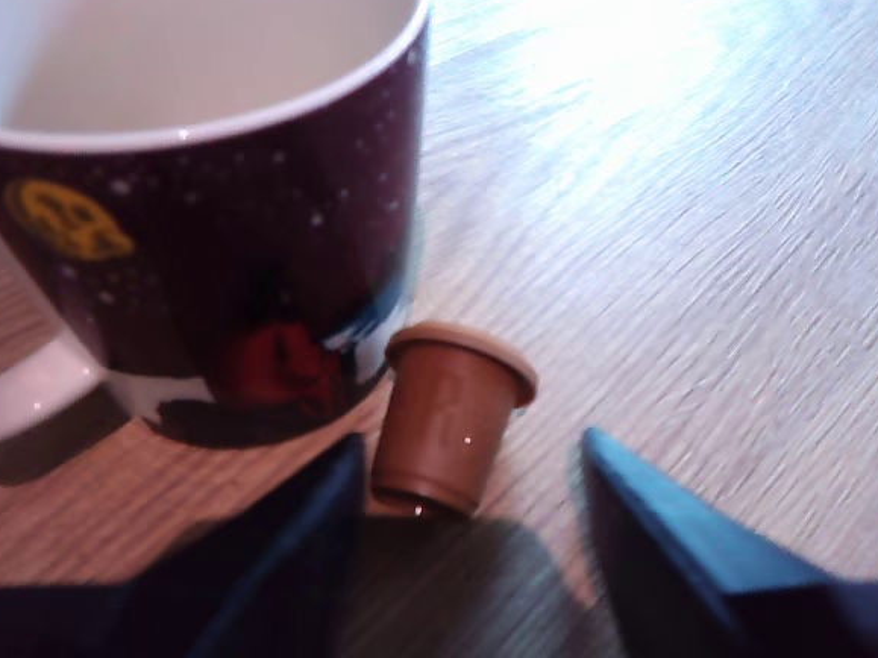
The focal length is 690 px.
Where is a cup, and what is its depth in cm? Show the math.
Pixel: (463, 381)
Edge pixels: (443, 513), (467, 328)
Span in the image = √((467 − 443)² + (513 − 328)²) = 187 px
Actual span ≈ 2.9 cm
Depth = focal length × actual span / span in the image = 690 × 2.9 / 187 = 10.7 cm
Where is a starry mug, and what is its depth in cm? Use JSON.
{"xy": [187, 138], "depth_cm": 7.8}
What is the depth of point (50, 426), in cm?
14.7
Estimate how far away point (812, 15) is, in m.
0.28
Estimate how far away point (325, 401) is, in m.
0.14
